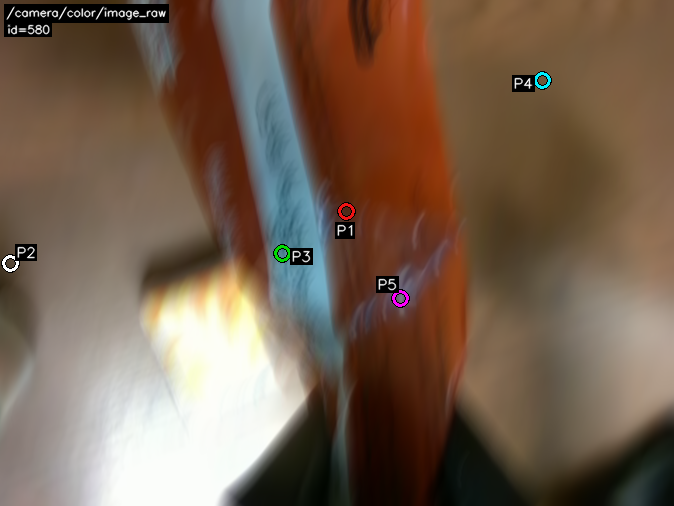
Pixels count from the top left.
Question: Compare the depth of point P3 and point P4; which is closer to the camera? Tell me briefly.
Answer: Point P3 is closest.

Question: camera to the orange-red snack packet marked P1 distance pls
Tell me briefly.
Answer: I'd say 72 mm.

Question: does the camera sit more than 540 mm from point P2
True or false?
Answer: False.

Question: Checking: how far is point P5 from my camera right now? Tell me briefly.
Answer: Around 72 mm.

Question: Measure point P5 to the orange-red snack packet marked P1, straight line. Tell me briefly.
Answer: 16 mm or so.

